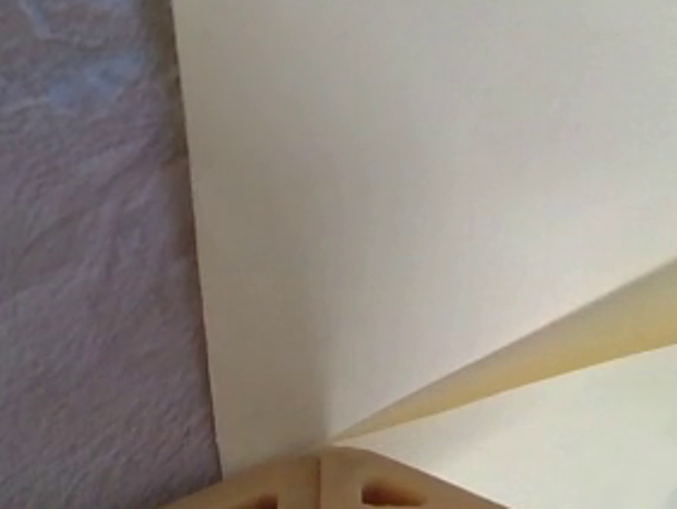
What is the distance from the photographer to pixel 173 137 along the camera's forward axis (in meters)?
0.070

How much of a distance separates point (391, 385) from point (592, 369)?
0.029 meters

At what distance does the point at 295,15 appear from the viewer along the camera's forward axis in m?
0.071

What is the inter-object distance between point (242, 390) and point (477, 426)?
3.2 cm

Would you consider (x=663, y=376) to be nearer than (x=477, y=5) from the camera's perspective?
No

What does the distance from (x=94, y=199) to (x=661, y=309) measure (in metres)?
0.073

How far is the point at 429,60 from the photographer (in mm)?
80

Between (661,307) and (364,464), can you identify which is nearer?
(364,464)

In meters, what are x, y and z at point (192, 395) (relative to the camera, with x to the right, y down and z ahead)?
(-0.013, 0.012, 0.083)

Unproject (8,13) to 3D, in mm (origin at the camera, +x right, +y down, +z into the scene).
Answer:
(-22, -16, 60)

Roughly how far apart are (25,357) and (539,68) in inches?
2.06

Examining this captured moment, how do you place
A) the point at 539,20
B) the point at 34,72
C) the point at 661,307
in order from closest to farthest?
the point at 34,72 < the point at 539,20 < the point at 661,307

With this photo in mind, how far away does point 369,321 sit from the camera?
0.296ft

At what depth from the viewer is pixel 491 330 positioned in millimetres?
100

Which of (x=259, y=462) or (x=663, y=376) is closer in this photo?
(x=259, y=462)

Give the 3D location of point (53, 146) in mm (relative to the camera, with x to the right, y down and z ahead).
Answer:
(-20, -8, 66)

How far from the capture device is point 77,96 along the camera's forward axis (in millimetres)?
65

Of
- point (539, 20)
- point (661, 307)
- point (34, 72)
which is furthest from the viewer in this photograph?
point (661, 307)

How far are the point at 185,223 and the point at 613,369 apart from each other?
0.203 feet

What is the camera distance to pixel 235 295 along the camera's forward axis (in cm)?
8.0

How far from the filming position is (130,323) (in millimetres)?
76

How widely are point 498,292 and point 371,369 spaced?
0.016 m

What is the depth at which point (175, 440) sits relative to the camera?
0.277ft
